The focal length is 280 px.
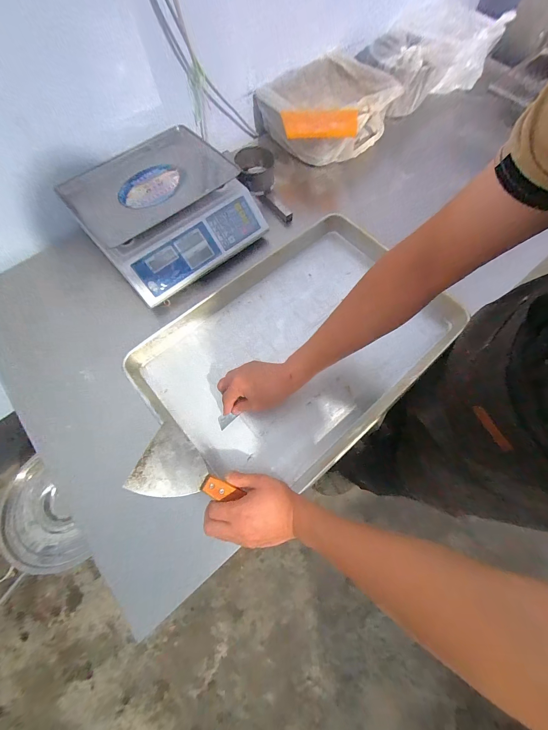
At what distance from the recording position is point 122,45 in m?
0.541

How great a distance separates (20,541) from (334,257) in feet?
3.756

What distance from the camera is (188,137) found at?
65.9 cm

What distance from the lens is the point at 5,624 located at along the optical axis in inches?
41.19

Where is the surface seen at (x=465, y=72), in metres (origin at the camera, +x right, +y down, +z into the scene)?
(0.615, -0.939, 0.892)

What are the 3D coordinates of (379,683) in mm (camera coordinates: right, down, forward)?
(383, 1158, 1013)

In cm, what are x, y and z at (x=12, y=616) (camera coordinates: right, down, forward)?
(-99.2, 95.4, 105.4)

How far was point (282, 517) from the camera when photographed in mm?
393

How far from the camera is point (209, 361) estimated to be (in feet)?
1.873

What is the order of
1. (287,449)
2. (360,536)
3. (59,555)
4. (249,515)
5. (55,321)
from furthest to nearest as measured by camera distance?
(59,555)
(55,321)
(287,449)
(249,515)
(360,536)

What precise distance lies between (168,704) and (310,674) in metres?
0.506

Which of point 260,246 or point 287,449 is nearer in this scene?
point 287,449

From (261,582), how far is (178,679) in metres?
0.403

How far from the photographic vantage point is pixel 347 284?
2.098 ft

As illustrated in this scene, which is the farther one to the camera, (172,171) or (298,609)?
(298,609)

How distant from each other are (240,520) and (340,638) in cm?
112.4

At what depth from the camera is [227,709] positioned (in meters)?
0.974

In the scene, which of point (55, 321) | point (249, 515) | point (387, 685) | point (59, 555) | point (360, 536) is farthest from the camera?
point (387, 685)

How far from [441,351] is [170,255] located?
0.585 meters

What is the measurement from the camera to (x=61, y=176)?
0.631 meters

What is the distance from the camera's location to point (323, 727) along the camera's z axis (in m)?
0.955

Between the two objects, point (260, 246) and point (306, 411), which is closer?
point (306, 411)

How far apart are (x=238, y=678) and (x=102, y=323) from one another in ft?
4.279
